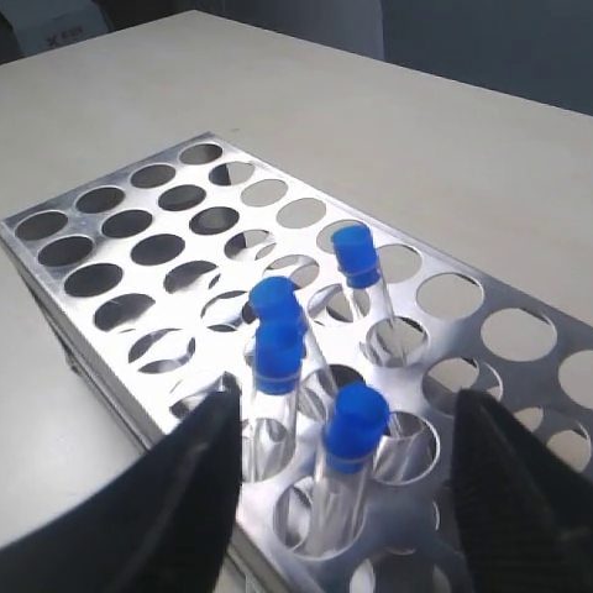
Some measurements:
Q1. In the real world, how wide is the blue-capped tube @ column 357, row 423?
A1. 1.2 centimetres

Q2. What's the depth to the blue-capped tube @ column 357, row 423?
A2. 12.1 centimetres

